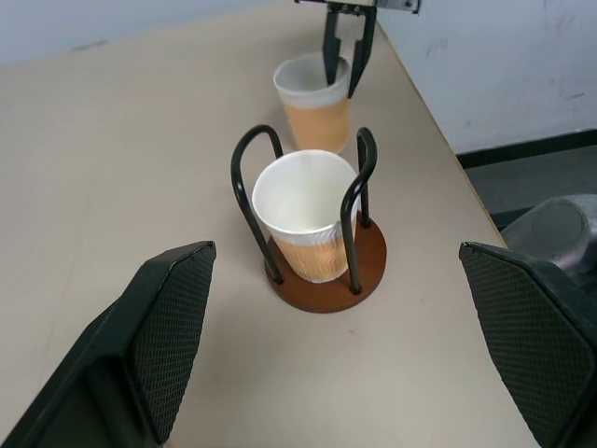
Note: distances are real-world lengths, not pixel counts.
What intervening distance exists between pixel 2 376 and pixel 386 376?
1.043 feet

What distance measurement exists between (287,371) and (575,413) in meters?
0.23

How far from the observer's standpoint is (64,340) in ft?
1.04

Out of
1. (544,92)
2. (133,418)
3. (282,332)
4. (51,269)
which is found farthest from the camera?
(544,92)

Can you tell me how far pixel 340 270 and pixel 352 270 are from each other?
29 millimetres

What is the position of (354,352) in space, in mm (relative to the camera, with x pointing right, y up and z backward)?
(42, -94, -274)

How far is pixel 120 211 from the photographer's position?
1.291ft

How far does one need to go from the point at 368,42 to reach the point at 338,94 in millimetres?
53

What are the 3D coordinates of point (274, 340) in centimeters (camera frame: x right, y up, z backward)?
(-1.9, -9.0, -28.8)

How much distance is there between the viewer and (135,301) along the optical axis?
68 millimetres

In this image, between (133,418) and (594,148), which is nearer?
(133,418)

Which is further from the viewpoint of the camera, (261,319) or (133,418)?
(261,319)

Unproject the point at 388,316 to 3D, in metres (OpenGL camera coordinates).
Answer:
(0.070, -0.071, -0.285)

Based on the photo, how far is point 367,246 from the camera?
0.32 m

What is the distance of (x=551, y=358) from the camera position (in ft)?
0.22

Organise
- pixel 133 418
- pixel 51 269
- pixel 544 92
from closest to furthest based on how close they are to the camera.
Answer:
1. pixel 133 418
2. pixel 51 269
3. pixel 544 92

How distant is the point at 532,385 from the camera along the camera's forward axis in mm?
73

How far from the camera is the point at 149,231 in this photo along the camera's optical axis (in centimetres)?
37.1

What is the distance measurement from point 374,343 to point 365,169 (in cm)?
13.6

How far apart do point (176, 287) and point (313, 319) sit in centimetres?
22.7

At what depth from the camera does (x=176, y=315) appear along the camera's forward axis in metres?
0.08

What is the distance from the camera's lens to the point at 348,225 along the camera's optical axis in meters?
0.23

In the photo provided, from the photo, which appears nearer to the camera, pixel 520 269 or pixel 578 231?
pixel 520 269
